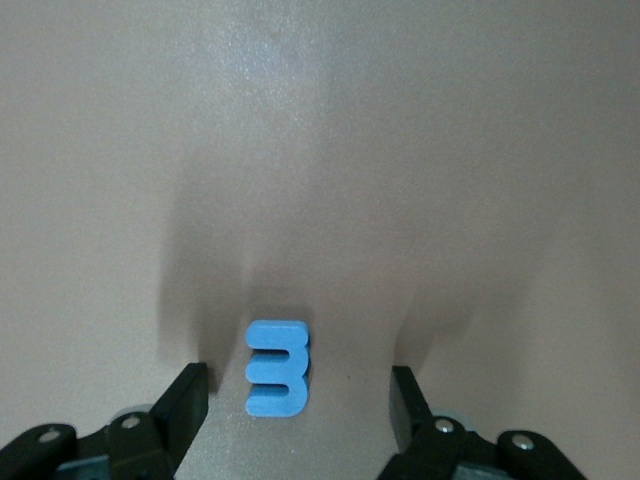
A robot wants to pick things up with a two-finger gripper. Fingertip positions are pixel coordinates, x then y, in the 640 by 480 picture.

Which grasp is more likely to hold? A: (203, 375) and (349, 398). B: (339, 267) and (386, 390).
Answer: A

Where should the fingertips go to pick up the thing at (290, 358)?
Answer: [[218, 367], [336, 367]]

